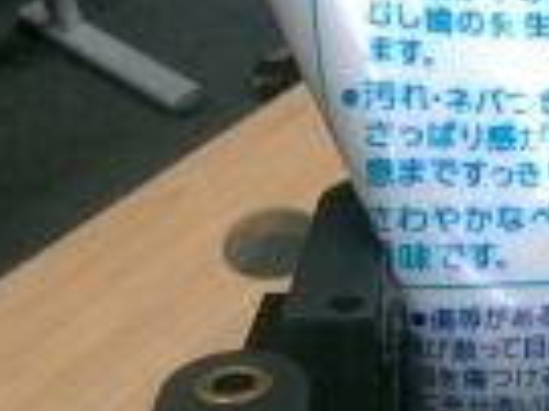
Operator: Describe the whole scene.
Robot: A white package printed with blue Japanese text fills the right side, next to black gripper parts at the bottom. Behind them is a light wood tabletop with a round opening, and beyond its edge is a dark floor with a grey furniture leg at the upper left.
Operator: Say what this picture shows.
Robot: A close-up from a gripper's camera shows a white tube with blue Japanese text beside black gripper parts, above a light wooden table.
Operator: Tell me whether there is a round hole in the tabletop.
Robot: Yes, there is.
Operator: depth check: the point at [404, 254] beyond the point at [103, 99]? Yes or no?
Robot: No.
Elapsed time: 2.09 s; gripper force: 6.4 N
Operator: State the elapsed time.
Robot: The elapsed time is 2.09 s.
